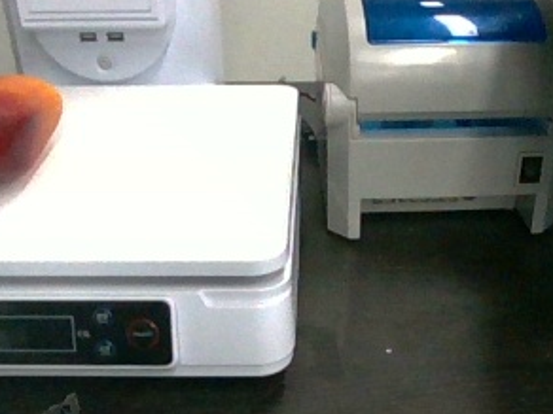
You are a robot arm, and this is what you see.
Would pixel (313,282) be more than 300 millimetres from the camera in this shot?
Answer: yes
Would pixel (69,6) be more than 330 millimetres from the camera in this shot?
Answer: yes
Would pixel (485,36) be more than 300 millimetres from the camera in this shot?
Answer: yes
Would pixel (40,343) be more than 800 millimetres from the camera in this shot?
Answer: no
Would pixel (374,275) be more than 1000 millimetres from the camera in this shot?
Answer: no
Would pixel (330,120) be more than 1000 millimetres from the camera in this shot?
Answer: no
